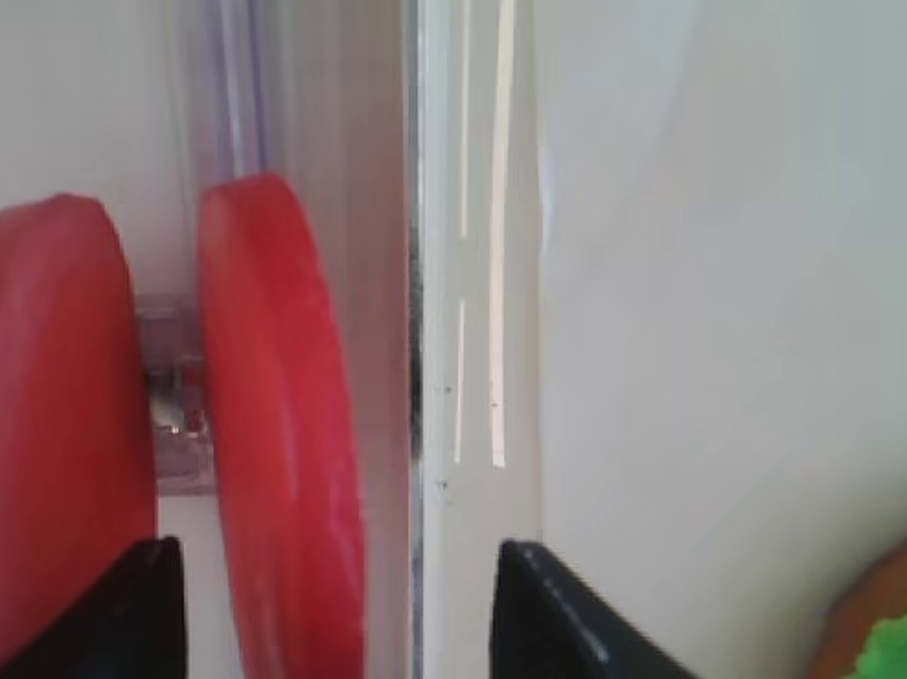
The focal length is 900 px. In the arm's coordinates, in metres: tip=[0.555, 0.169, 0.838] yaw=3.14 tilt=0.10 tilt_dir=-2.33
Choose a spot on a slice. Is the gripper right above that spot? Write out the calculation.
Slice: at (278, 396)
Spot straight below the gripper: (338, 578)
Offset right in the picture ≈ -0.008 m
Offset up in the picture ≈ 0.034 m
Picture right, in the arm's axes = (cos(yaw), sin(yaw)) = (cos(3.14), sin(3.14)) = (-1.000, 0.002)
Picture up, in the arm's axes = (-sin(yaw), cos(yaw)) = (-0.002, -1.000)
Move = offset right × picture right + offset up × picture up = -0.008 × (-1.000, 0.002) + 0.034 × (-0.002, -1.000) = (0.008, -0.034) m
New position = tip + move = (0.555, 0.169) + (0.008, -0.034) = (0.563, 0.135) m
Length of the move = √(0.008² + (-0.034)²) = 0.035 m
Lined up (within 0.02 m)? 0.035 ≥ 0.02, so no
